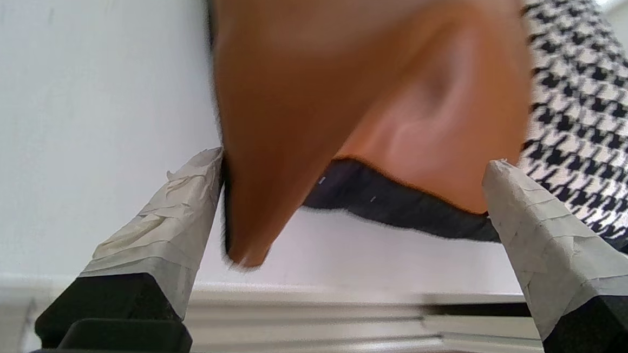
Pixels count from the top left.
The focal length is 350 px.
Is the spot at column 79, row 156 less than 38 cm out from the lens?
1) No
2) Yes
2)
Would you say the spot at column 558, row 66 sits under 11 cm away from the camera?
1) No
2) Yes
1)
Say which is more distant from the camera: the spot at column 249, row 127 or the spot at column 232, row 341.
1) the spot at column 232, row 341
2) the spot at column 249, row 127
1)
Can you tell how far the spot at column 563, row 112 is from the camera?
1) 32 cm
2) 22 cm
2)
how far the spot at column 282, row 267 from the spot at column 563, row 112
1) 96 cm
2) 33 cm
3) 20 cm
4) 57 cm
3)
How far away does the spot at column 282, row 267 sit from the point where this was shot?
1) 11 cm
2) 20 cm
2)
How far is it from the spot at column 79, row 156 over to the spot at column 570, row 126?
1) 14 cm
2) 55 cm
3) 28 cm
4) 7 cm
3)
Estimate the camera's range to the spot at column 570, row 126.
1) 22 cm
2) 59 cm
3) 36 cm
1)
